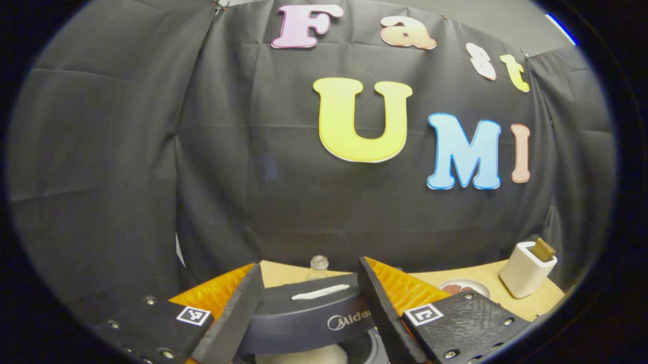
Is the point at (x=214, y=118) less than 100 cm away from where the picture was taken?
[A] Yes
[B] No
[A]
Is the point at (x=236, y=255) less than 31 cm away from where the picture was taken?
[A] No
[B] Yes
[A]
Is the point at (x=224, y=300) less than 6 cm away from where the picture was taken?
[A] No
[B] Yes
[A]
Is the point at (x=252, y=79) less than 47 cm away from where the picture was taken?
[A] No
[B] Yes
[A]
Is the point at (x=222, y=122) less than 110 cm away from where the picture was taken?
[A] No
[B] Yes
[B]
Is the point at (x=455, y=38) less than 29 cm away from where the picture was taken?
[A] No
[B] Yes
[A]
